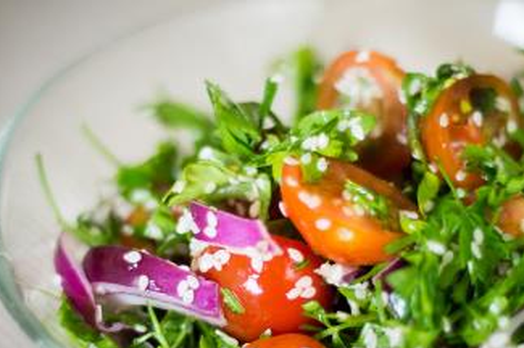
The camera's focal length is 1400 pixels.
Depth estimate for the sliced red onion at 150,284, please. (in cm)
30.5

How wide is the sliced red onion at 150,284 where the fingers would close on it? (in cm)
1.1

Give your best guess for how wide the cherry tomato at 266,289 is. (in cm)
3.0

